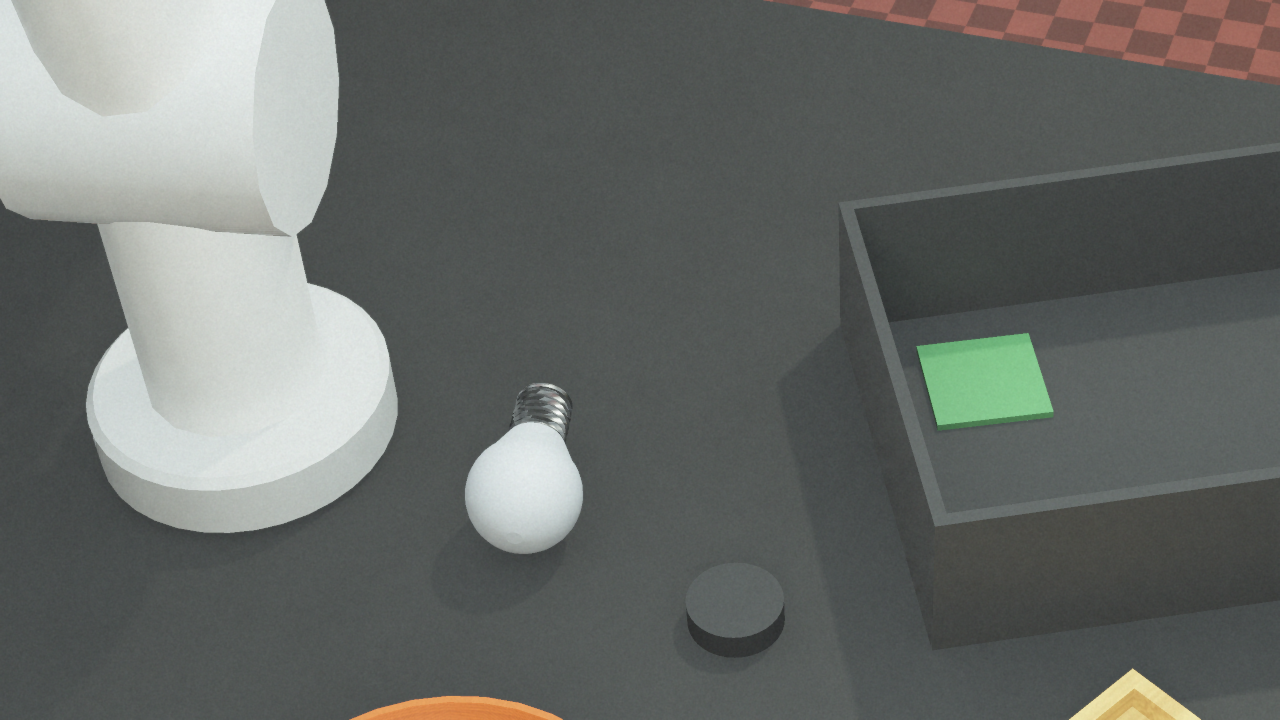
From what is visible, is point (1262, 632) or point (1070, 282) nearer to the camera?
point (1262, 632)

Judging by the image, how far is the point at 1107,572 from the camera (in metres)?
0.939

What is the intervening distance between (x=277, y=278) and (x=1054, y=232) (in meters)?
0.354

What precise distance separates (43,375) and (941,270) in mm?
428

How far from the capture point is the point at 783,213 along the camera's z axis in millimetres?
1166

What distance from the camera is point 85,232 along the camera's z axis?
3.916 ft

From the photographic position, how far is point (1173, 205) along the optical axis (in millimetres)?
1071

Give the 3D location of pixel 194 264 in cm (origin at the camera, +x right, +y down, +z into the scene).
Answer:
(-18.3, -3.9, 96.1)

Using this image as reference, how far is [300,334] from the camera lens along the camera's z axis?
1019 millimetres

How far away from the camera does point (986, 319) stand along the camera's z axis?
3.595 ft

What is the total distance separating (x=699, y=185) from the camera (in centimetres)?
118.7

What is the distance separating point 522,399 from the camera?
1036 mm

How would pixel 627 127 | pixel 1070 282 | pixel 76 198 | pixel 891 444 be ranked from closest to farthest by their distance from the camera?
1. pixel 76 198
2. pixel 891 444
3. pixel 1070 282
4. pixel 627 127

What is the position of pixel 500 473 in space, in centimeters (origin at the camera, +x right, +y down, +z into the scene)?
(-5.8, 4.8, 98.3)

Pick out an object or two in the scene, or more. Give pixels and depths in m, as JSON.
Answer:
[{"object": "bulb", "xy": [527, 477], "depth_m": 0.980}, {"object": "cap", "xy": [735, 610], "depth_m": 0.965}]

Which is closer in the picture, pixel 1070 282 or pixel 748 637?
pixel 748 637

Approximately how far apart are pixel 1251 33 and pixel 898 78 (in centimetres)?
119.5

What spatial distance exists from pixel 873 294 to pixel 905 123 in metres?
0.228
